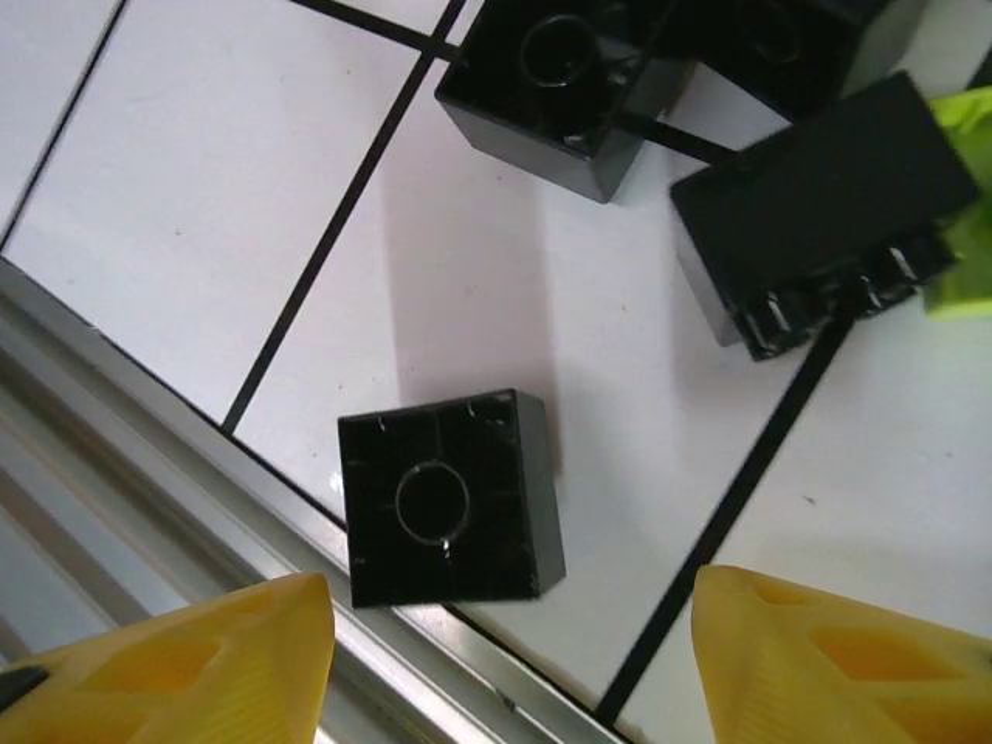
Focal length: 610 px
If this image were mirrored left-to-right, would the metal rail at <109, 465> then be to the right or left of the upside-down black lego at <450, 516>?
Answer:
Right
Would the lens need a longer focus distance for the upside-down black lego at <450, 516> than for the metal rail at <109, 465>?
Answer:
No
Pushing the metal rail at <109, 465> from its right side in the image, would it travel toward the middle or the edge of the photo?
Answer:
The edge
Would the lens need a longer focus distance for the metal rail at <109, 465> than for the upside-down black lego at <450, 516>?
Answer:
Yes
